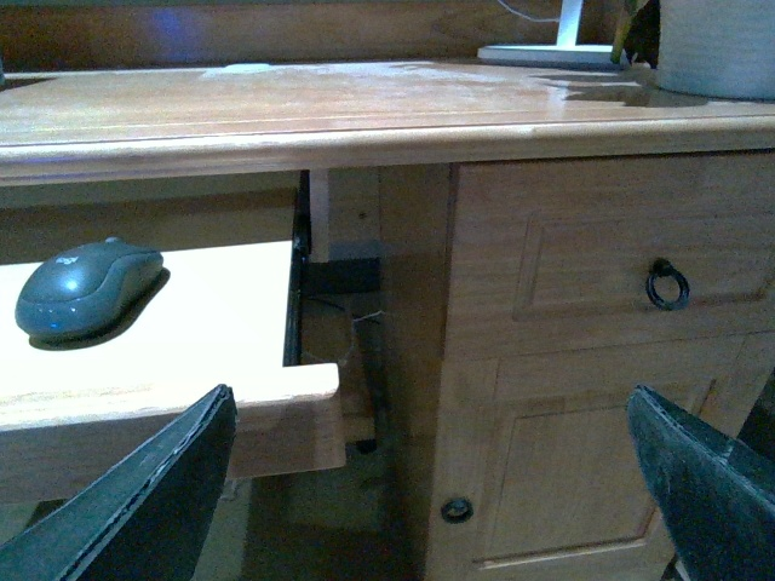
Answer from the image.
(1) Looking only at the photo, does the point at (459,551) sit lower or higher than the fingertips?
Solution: lower
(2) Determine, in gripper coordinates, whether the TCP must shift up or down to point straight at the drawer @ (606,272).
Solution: down
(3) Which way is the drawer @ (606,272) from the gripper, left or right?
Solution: right
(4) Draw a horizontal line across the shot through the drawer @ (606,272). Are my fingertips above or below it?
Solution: below
